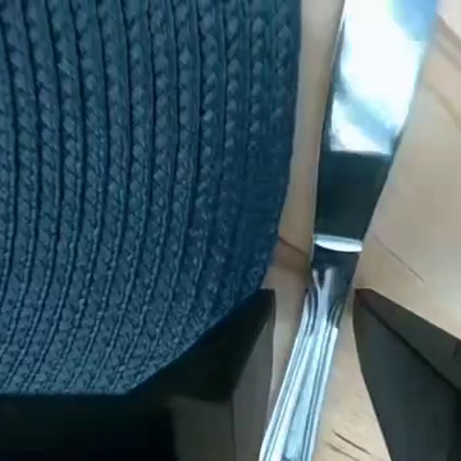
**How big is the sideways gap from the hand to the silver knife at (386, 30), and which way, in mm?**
12 millimeters right.

